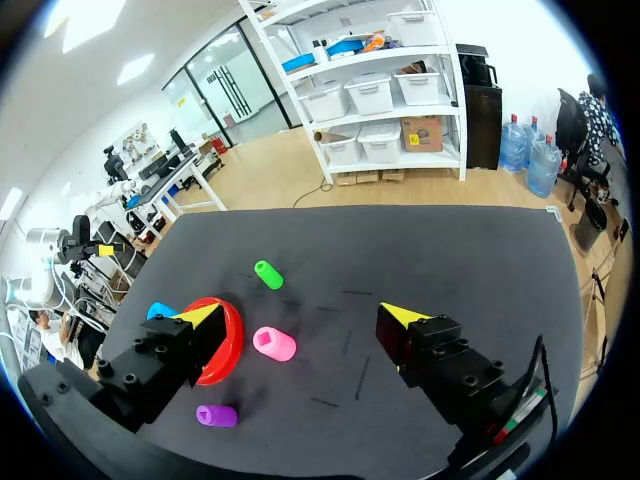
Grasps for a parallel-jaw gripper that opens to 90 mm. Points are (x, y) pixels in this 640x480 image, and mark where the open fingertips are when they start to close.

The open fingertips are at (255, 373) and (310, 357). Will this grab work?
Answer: No

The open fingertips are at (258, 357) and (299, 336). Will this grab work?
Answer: Yes

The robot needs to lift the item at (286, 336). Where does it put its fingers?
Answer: [[267, 363], [285, 327]]

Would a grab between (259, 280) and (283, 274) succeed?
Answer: Yes

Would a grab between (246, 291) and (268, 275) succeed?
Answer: No

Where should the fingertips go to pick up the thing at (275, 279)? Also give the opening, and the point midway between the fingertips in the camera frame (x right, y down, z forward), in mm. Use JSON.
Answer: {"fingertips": [[261, 287], [281, 268]], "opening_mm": 46, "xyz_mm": [-60, 72, 340]}

